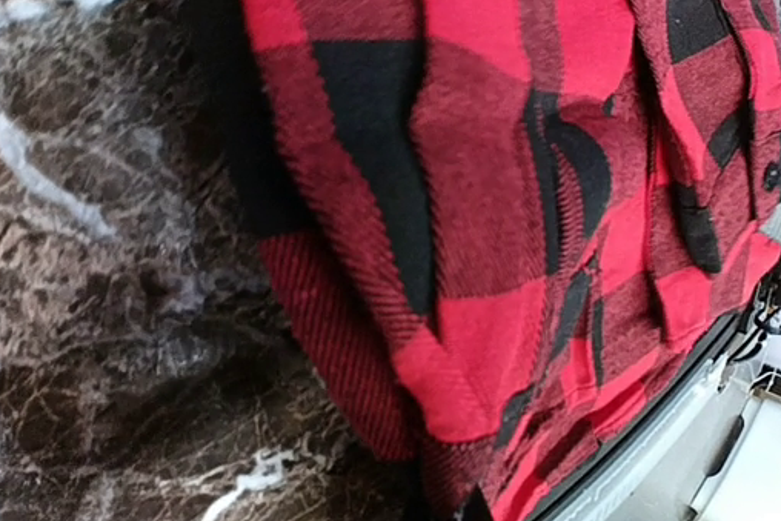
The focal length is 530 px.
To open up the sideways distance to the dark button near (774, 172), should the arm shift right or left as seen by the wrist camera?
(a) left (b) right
a
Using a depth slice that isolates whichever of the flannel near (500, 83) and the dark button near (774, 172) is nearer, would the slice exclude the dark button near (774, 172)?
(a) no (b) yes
b
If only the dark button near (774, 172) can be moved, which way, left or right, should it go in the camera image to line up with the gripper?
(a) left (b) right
a
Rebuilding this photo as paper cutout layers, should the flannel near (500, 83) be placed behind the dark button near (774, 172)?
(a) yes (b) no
b
